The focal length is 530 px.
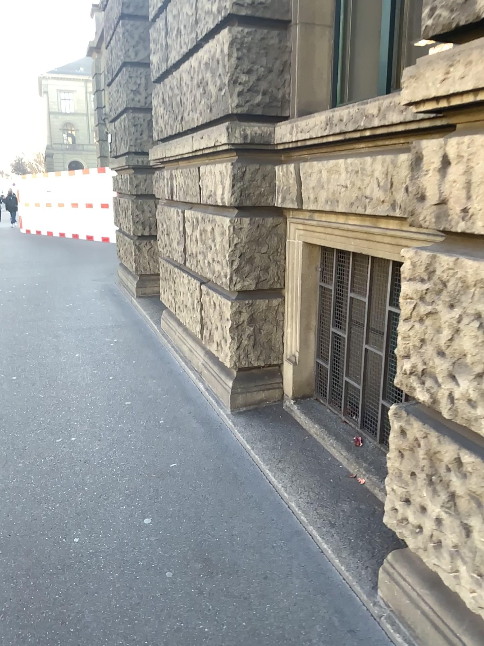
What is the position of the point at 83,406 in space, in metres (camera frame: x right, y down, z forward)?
(-1.10, 0.63, 3.73)

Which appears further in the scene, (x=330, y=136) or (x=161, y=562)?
(x=330, y=136)

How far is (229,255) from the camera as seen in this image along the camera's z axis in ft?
11.0

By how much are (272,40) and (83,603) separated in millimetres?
2907

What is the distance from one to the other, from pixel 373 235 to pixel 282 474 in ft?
4.23

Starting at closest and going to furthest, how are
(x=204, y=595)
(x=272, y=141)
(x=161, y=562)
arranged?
(x=204, y=595)
(x=161, y=562)
(x=272, y=141)

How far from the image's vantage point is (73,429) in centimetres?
339

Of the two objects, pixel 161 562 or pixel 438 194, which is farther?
pixel 161 562

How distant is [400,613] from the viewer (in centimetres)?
178

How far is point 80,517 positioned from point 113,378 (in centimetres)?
184

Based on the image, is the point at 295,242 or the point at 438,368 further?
the point at 295,242

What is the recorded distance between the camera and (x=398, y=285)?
2178mm

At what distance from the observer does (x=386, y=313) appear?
2570mm

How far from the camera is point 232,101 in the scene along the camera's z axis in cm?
314

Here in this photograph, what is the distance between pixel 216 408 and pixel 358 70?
89.1 inches

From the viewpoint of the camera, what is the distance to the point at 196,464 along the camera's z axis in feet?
9.64

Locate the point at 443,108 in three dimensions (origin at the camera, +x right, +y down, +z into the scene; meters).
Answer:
(0.56, -0.57, 1.47)

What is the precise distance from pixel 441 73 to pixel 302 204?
1.63m

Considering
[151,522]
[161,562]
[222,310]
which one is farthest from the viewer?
[222,310]

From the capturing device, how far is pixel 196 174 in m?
3.75

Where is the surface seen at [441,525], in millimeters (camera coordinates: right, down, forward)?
(583, 608, 1556)

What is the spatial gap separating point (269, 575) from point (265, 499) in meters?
0.50

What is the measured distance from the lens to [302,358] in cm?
345
